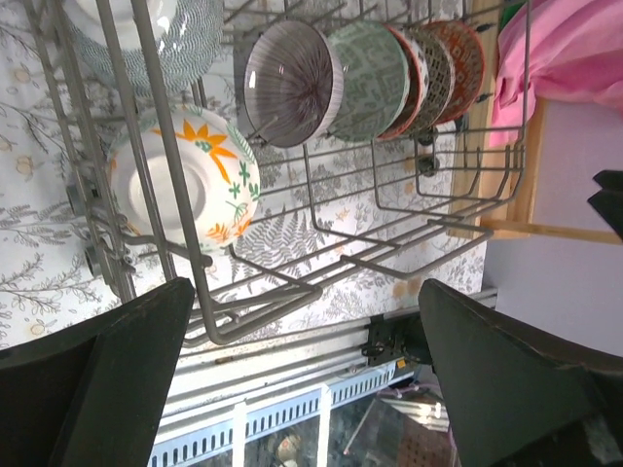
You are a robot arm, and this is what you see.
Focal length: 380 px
[INFO] the blue-and-white bowl located at 187,26 range from camera: 24.5 cm
[INFO] the floral bowl located at 221,172 left/right from fingers: 6.1 cm left
[INFO] remaining stroke from the fingertips to the floral bowl located at 221,172: 12.4 cm
